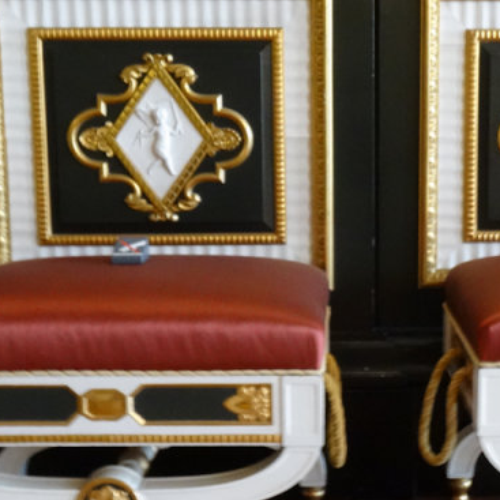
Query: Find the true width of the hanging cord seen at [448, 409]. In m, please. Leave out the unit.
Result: 0.05
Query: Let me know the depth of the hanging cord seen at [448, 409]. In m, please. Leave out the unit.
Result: 2.17
